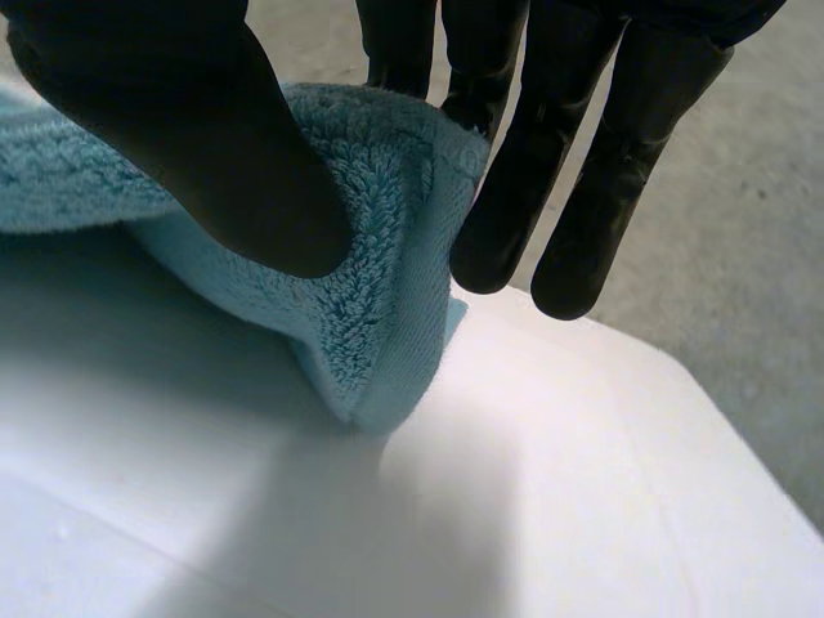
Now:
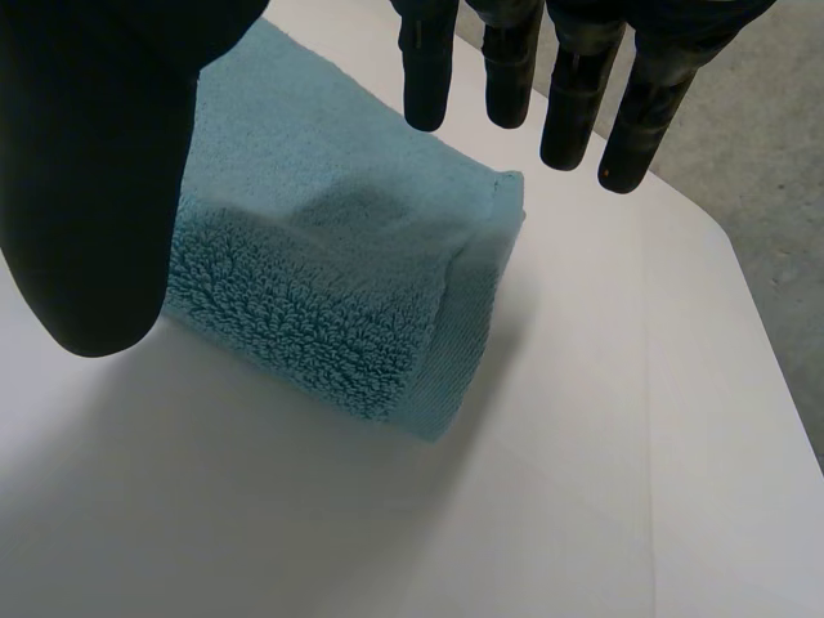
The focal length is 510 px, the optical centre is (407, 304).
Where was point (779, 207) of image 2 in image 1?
[719, 332]
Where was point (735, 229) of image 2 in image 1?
[688, 358]
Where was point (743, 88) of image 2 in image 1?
[651, 238]
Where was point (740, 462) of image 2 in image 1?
out of view
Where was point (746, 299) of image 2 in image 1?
[731, 434]
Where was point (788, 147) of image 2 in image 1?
[707, 279]
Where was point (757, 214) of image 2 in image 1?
[703, 341]
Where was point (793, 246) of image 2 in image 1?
[745, 363]
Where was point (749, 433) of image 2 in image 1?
[816, 613]
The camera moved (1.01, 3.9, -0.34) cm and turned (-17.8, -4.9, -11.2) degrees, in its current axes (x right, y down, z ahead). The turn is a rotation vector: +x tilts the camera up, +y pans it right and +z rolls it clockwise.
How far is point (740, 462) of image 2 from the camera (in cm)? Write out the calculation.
Match in image 1: out of view, so can't triangulate
Estimated depth: about 24.9 cm
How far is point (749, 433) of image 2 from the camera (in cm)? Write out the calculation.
Match in image 1: (816, 613)
Lens distortion: small
With the camera's turn undone = (816, 613) rotated by (17.8, 4.9, 11.2) degrees = (775, 506)
Shift in y = 506 - 433 = 73 px
Pixels from centre = 506 - 304 = 202 px
Depth = (focal length * move down - pixels from centre * move ahead) / shift = (510 * 3.9 - 202 * (-0.34)) / 73 = (1989 - (-68.68)) / 73 = 2057.68 / 73 = 28.2 cm
